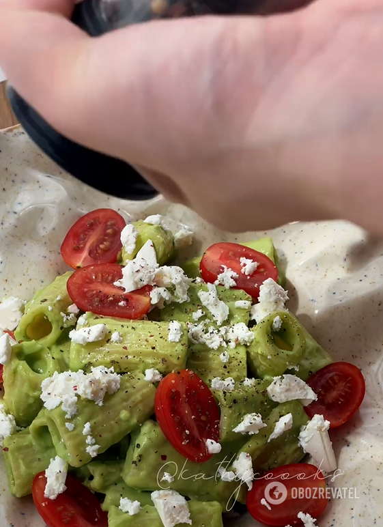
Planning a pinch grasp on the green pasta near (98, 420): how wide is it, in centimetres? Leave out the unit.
2
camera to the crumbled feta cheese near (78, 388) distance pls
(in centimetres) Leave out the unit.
24
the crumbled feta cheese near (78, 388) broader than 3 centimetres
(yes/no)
no
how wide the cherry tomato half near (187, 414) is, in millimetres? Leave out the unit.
20
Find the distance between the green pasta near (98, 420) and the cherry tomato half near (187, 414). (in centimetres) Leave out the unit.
3
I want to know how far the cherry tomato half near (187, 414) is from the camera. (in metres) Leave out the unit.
0.25
